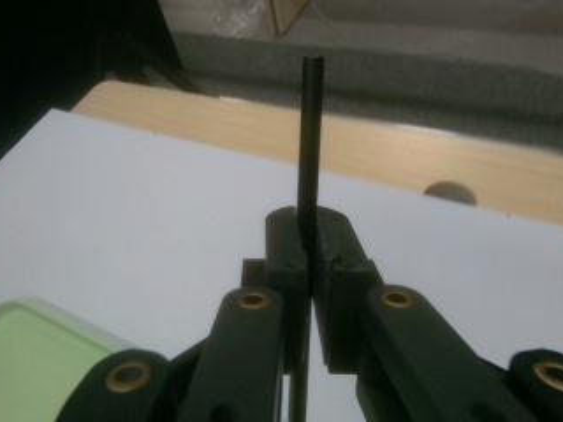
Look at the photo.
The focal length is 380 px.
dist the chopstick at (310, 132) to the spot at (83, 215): 38.7 cm
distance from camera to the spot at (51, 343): 33.1 cm
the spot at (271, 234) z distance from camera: 9.3 cm
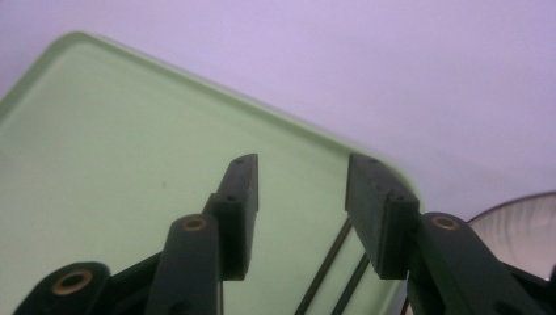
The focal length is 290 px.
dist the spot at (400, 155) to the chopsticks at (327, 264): 8.2 cm
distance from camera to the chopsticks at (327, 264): 16.4 cm
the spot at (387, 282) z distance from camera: 15.0 cm
